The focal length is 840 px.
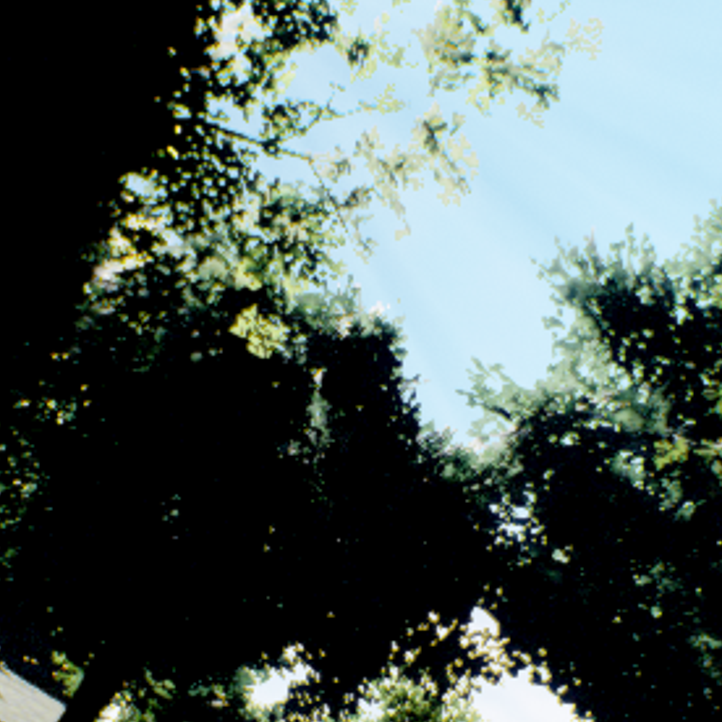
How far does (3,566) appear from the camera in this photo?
32.4 meters

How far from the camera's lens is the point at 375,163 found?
45.2ft

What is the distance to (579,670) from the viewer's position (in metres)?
25.1

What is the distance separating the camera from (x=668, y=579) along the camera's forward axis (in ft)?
101

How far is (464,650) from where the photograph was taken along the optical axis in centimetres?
3170

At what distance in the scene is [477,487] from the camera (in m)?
37.0

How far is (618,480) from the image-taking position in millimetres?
30329

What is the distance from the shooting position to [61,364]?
1778 centimetres
